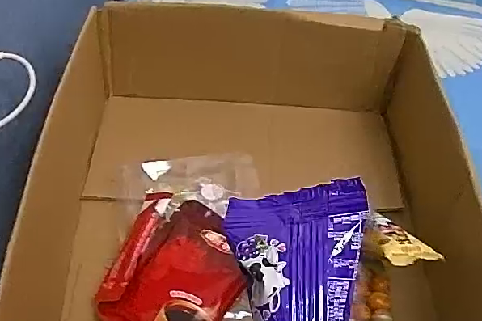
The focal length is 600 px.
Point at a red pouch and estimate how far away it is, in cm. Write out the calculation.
Pixel: (180, 268)
Edges: (124, 244), (224, 311)
Span in pixels = sqrt((224 - 124)**2 + (311 - 244)**2) = 120 px
Physical span ~ 8.3 cm
Distance = focal length * physical span / span in pixels = 600 * 8.3 / 120 = 41.5 cm
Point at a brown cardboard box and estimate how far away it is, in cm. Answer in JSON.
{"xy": [324, 96], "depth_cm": 54.7}
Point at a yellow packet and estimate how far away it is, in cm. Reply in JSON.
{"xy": [387, 238], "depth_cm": 39.1}
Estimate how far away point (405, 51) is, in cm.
50.2
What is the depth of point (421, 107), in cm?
47.1
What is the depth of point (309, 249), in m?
0.145
